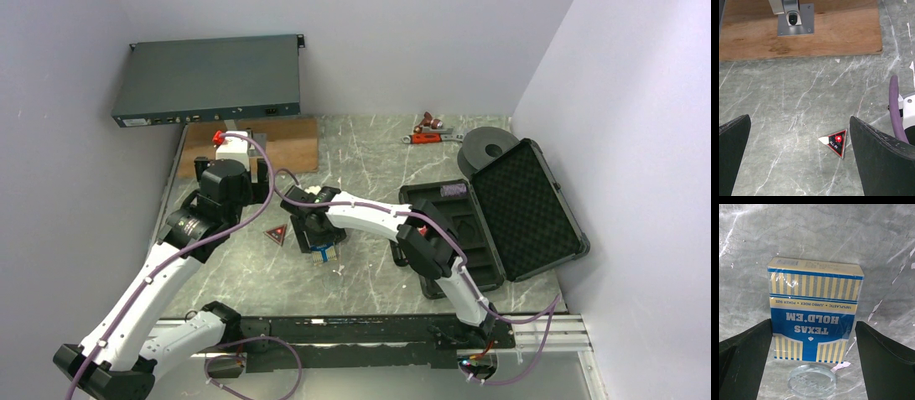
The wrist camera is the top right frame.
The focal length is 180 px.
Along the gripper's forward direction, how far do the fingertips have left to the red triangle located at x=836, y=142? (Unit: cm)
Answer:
9.2 cm
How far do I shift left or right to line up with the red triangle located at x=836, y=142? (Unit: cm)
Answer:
right 7.1 cm
